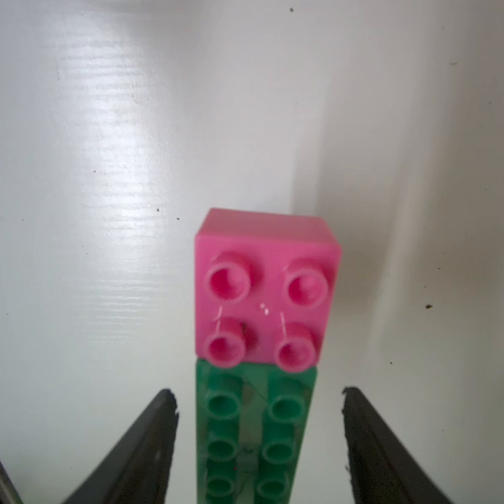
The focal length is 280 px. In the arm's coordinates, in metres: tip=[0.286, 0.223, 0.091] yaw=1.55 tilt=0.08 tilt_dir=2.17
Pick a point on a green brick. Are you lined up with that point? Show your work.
Green brick: at (253, 436)
Spot straight below the gripper: (255, 409)
Gap right in the image ≈ -0.001 m
Gap up in the image ≈ -0.002 m
Image right, in the arm's axes = (cos(yaw), sin(yaw)) = (cos(1.55), sin(1.55)) = (0.021, 1.000)
Image up, in the arm's axes = (-sin(yaw), cos(yaw)) = (-1.000, 0.021)
Move = gap right * image right + gap up * image up = -0.001 * (0.021, 1.000) + (-0.002) * (-1.000, 0.021) = (0.002, -0.001) m
Goal = tip + move = (0.286, 0.223) + (0.002, -0.001) = (0.288, 0.222) m
Distance to move = sqrt(0.002^2 + (-0.001)^2) = 0.002 m
Lined up (within 0.02 m)? 0.002 < 0.02, so yes
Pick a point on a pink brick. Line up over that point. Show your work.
Pink brick: at (266, 287)
Spot straight below the gripper: (255, 409)
Gap right in the image ≈ 0.003 m
Gap up in the image ≈ 0.046 m
Image right, in the arm's axes = (cos(yaw), sin(yaw)) = (cos(1.55), sin(1.55)) = (0.021, 1.000)
Image up, in the arm's axes = (-sin(yaw), cos(yaw)) = (-1.000, 0.021)
Move = gap right * image right + gap up * image up = 0.003 * (0.021, 1.000) + 0.046 * (-1.000, 0.021) = (-0.046, 0.004) m
Goal = tip + move = (0.286, 0.223) + (-0.046, 0.004) = (0.240, 0.227) m
Distance to move = sqrt((-0.046)^2 + 0.004^2) = 0.046 m
Already lined up (within 0.02 m)? 0.046 >= 0.02, so no
